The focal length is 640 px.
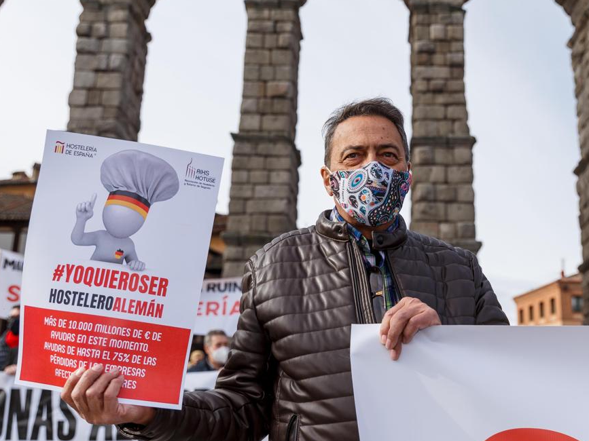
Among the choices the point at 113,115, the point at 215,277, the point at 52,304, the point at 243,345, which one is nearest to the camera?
the point at 52,304

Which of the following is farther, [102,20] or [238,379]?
[102,20]

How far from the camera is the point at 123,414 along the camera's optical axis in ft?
5.79

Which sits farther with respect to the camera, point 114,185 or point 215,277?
point 215,277

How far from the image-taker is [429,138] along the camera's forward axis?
13312 millimetres

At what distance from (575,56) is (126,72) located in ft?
34.4

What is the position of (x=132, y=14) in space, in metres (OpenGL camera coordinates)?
(-3.67, 4.68, -14.84)

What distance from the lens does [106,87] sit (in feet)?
46.7

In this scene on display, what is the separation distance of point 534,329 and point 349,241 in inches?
26.9

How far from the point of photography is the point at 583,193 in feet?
47.0

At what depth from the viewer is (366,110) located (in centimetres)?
228

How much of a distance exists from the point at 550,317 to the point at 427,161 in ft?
177

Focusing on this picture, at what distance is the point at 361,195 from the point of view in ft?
7.39

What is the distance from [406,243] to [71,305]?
1128 millimetres

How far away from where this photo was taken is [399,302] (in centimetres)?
186

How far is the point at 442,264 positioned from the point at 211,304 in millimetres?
8885

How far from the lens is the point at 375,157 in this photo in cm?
228

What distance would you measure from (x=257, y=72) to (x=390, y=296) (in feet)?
41.2

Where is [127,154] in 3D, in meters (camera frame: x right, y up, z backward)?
(-0.48, 0.19, -1.89)

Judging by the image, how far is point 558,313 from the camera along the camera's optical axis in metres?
58.5

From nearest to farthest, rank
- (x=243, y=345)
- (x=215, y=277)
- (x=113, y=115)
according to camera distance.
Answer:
(x=243, y=345), (x=113, y=115), (x=215, y=277)

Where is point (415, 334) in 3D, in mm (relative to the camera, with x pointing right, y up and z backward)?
(373, -351, -1954)
